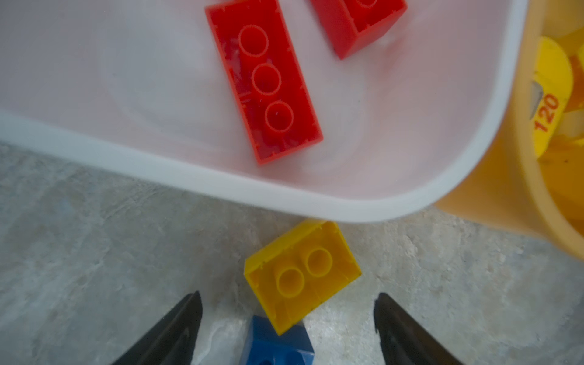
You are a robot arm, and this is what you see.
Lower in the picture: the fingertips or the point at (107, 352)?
the point at (107, 352)
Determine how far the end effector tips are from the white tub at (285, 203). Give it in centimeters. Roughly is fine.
6
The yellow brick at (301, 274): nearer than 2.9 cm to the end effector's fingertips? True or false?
true
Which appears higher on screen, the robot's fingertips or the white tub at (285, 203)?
the white tub at (285, 203)
